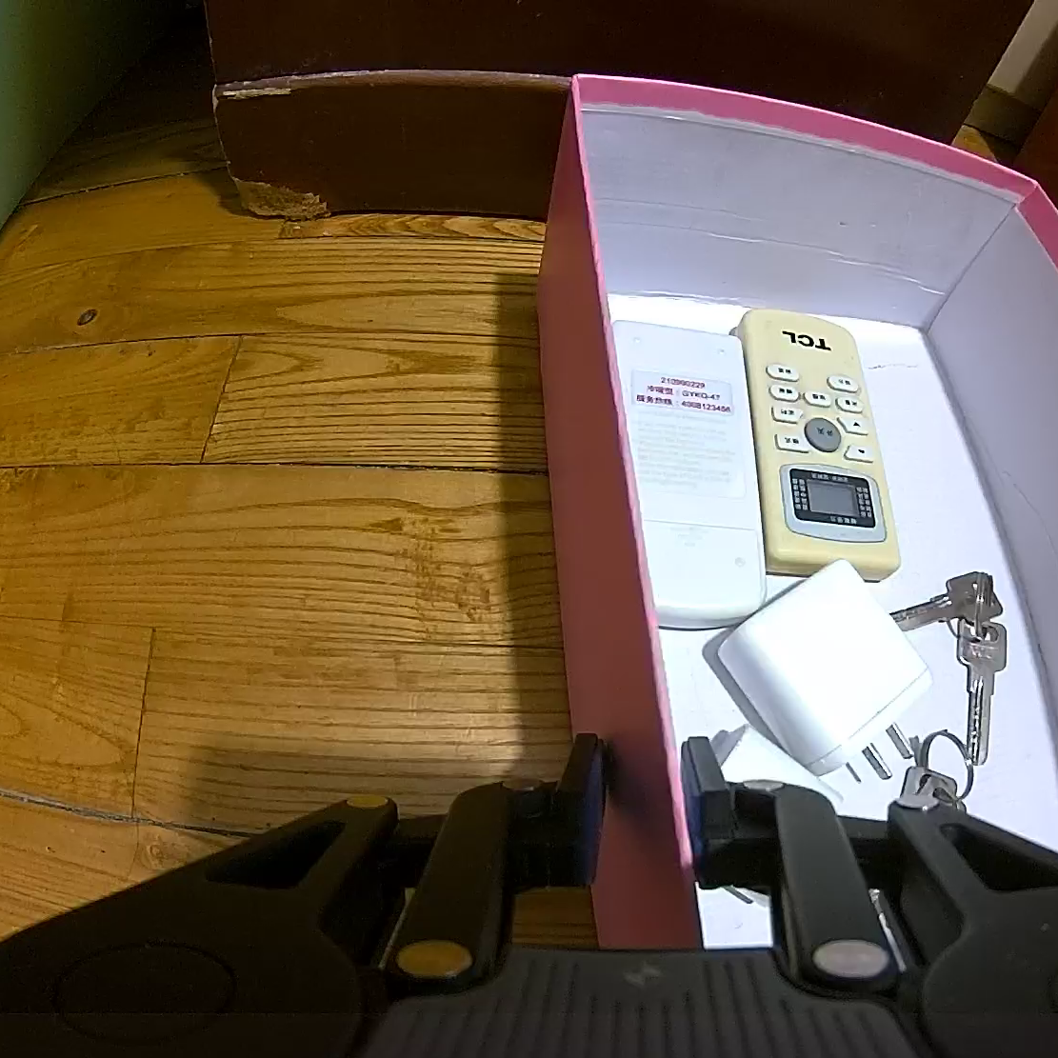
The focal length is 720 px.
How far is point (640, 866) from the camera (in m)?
0.128
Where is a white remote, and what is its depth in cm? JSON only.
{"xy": [684, 380], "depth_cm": 26.1}
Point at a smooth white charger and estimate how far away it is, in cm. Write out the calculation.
Position in the image: (827, 668)
Edge pixels: (775, 599), (877, 738)
Span in pixels = √((877 − 775)² + (738 − 599)²) = 172 px
True span ≈ 5.5 cm
Depth = focal length × true span ÷ span in pixels = 720 × 5.5 ÷ 172 = 23.0 cm
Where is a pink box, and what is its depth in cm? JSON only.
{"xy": [715, 204], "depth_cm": 24.8}
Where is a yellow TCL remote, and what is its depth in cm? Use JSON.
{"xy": [827, 509], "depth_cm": 25.3}
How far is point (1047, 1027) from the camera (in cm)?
4.6
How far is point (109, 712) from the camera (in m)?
0.196
